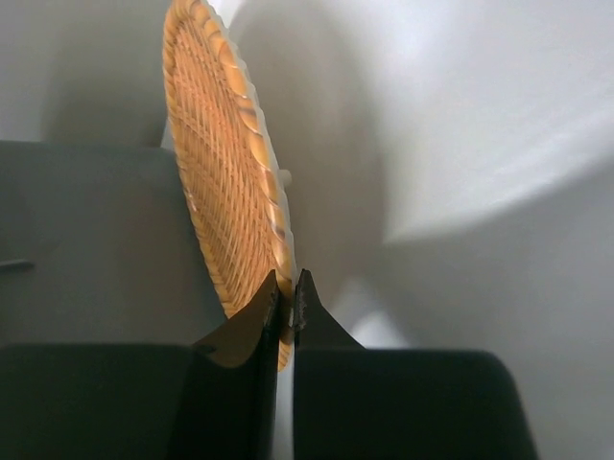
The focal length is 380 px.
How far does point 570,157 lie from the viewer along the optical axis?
80mm

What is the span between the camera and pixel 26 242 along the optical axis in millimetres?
216

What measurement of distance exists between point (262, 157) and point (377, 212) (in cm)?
4.5

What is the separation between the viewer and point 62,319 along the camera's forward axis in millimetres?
215

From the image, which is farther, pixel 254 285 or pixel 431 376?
pixel 254 285

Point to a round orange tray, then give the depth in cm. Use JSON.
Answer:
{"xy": [225, 172], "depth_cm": 20.2}

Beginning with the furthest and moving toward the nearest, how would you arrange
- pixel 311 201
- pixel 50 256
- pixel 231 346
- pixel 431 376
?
pixel 50 256 → pixel 311 201 → pixel 231 346 → pixel 431 376

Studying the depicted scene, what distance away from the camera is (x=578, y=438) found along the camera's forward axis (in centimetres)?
8.8

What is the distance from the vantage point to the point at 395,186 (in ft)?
0.404

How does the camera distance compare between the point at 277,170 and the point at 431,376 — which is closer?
the point at 431,376

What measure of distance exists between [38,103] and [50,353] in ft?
1.264

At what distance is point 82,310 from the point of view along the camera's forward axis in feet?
0.732

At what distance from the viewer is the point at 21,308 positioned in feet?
0.673

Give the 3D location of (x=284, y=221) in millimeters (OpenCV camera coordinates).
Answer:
(-7, -4, 117)

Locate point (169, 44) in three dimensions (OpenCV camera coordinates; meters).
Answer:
(-0.072, -0.099, 0.196)

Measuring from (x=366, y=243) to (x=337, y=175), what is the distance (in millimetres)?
29

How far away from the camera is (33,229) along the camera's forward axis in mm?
221

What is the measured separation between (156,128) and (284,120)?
29.3 cm
